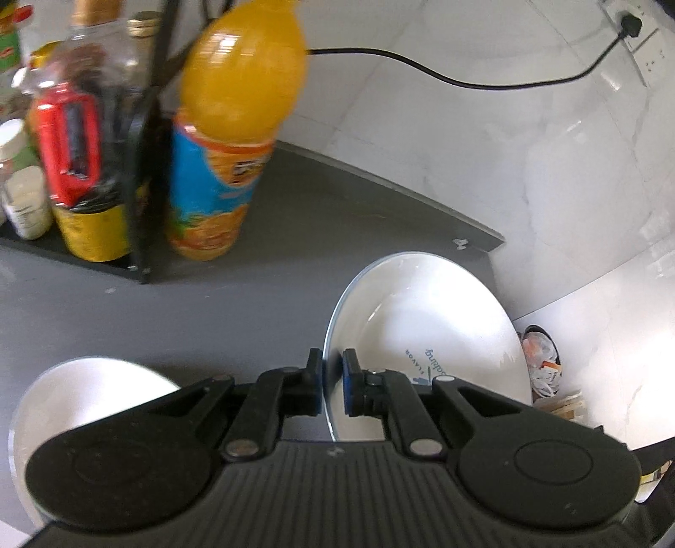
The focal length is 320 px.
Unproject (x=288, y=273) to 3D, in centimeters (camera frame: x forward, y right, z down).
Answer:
(36.8, -5.3, -0.7)

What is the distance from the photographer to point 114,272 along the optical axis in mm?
261

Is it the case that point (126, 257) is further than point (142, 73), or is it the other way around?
point (126, 257)

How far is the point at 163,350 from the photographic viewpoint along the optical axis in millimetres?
265

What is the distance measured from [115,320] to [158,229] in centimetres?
11.4

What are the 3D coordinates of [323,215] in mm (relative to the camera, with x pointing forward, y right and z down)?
(433, -14, -90)

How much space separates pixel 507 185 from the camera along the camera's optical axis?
42.9 centimetres

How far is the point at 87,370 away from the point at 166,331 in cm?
9.2

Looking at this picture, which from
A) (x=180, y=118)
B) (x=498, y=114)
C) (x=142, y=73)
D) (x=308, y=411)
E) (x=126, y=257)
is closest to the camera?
(x=308, y=411)

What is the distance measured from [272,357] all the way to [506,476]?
0.291m

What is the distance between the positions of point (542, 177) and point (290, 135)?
0.395 metres

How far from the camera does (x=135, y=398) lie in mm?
223

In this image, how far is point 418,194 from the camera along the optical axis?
471 mm

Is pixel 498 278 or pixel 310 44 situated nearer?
pixel 310 44

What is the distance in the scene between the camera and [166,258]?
30.3cm

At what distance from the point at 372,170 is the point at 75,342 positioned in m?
0.434

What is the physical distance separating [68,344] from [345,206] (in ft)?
1.333

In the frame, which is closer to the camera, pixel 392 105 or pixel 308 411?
pixel 308 411

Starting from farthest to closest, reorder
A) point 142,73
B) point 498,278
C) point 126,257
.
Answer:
1. point 498,278
2. point 126,257
3. point 142,73

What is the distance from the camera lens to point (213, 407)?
0.240 ft

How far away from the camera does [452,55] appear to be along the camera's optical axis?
0.262m

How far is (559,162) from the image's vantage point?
0.366 metres

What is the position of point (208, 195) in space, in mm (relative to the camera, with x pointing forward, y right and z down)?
(230, -100, -67)
